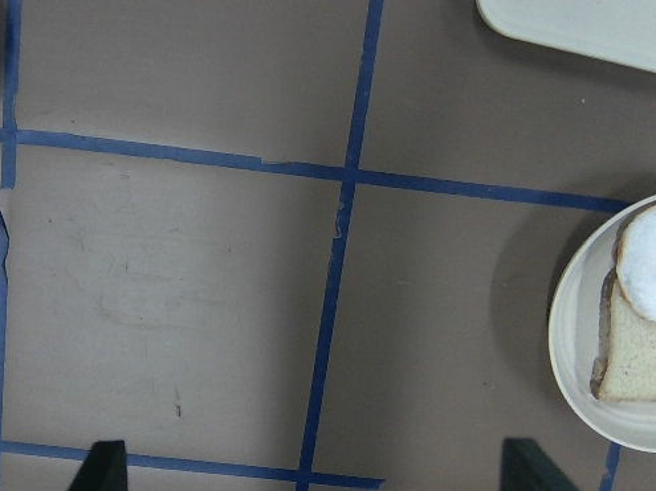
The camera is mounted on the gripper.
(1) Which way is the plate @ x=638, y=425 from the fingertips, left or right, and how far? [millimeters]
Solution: 268 right
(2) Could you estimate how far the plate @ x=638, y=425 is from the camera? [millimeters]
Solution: 459
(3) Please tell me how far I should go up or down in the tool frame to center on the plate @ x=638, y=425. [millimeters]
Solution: 119 down
